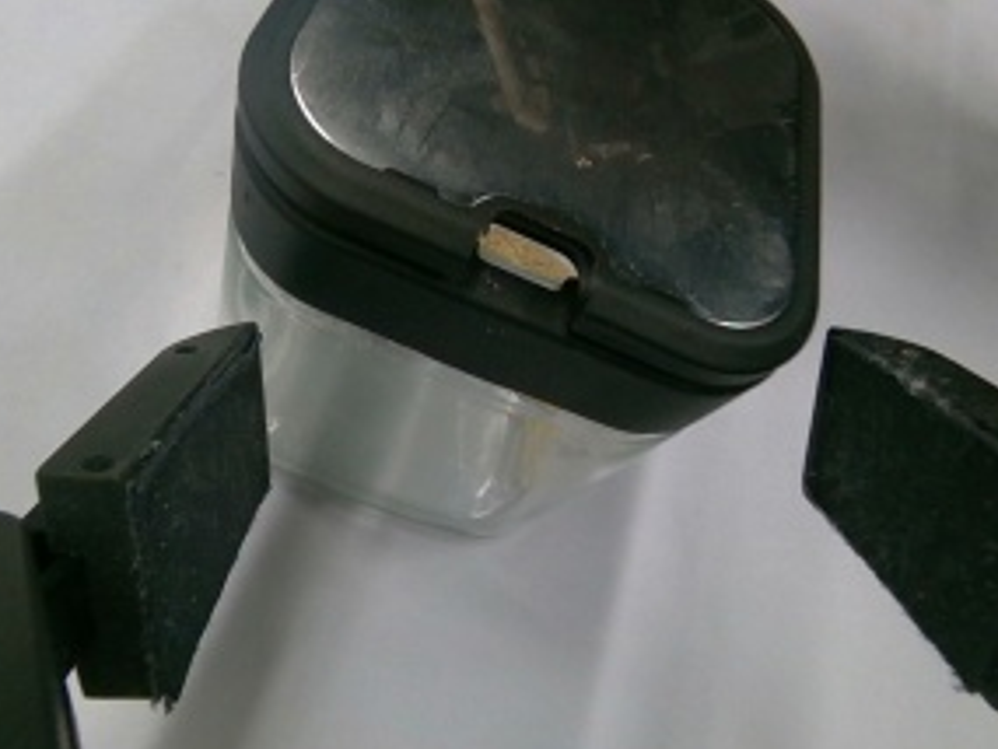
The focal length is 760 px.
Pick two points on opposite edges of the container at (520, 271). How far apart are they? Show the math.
Real size ≈ 7.8 cm
Opposite edges: (232, 236), (814, 236)
Apparent size = 814 − 232 = 582 px
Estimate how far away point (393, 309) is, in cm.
8.9
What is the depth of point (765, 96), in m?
0.114
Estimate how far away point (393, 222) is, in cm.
8.5
